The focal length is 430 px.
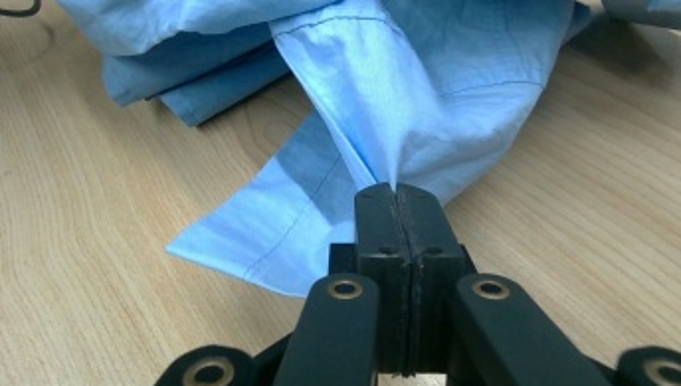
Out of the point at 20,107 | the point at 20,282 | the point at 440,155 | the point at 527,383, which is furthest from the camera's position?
the point at 20,107

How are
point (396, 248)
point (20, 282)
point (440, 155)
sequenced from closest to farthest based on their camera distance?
point (396, 248) → point (440, 155) → point (20, 282)

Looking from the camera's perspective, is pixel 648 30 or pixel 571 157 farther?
pixel 648 30

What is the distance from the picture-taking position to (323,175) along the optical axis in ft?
0.53

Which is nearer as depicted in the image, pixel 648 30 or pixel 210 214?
pixel 210 214

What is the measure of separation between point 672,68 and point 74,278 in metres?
0.25

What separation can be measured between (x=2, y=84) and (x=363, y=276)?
216 millimetres

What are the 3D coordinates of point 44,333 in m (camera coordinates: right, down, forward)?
(-0.094, 0.045, 0.139)

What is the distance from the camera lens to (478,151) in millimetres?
134

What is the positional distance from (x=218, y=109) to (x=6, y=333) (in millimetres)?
105

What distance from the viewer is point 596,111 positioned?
0.17 m

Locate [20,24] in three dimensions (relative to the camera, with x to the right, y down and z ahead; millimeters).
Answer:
(-167, -88, 227)

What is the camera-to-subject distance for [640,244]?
0.14 meters

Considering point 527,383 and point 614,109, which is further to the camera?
point 614,109

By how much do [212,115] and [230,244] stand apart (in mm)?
64

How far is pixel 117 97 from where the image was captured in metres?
0.17

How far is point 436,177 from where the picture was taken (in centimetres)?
13.4

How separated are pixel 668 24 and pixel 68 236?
25.9cm

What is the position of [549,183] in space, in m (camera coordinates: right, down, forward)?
(0.077, -0.004, 0.156)

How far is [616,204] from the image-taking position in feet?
0.49

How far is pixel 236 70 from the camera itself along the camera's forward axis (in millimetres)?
180

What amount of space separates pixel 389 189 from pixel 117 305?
0.324 feet

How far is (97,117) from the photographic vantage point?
18.8 centimetres
